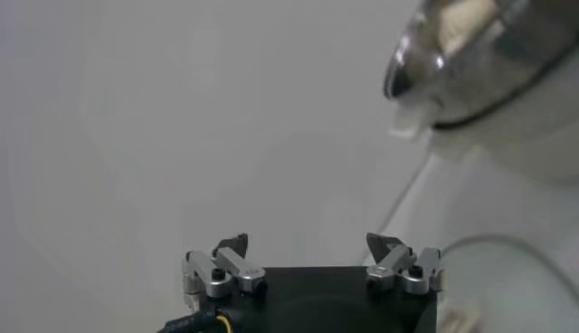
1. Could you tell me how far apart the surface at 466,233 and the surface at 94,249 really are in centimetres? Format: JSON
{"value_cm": 72}
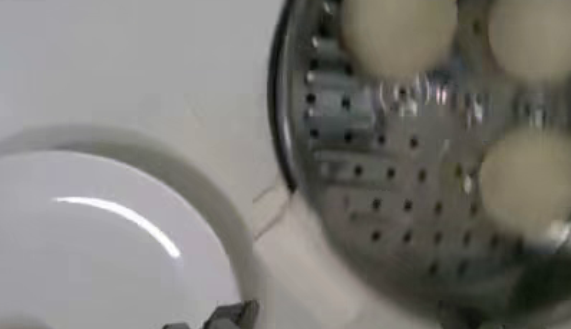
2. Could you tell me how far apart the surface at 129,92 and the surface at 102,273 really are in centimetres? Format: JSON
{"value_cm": 17}
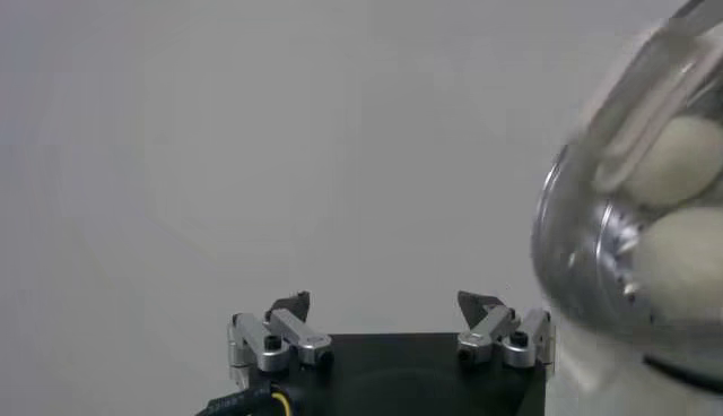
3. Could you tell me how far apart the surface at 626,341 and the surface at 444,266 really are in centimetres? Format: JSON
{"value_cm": 35}
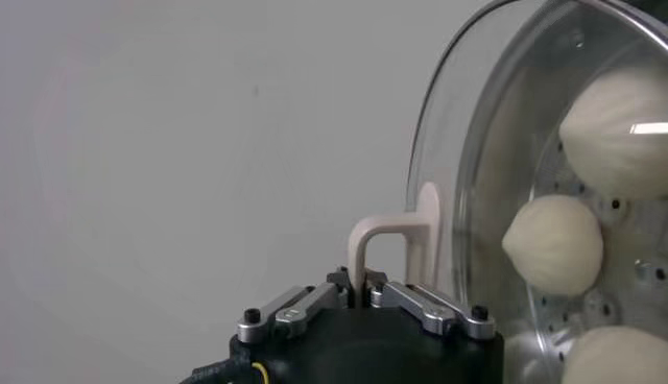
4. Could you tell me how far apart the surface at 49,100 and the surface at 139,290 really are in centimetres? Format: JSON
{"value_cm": 30}
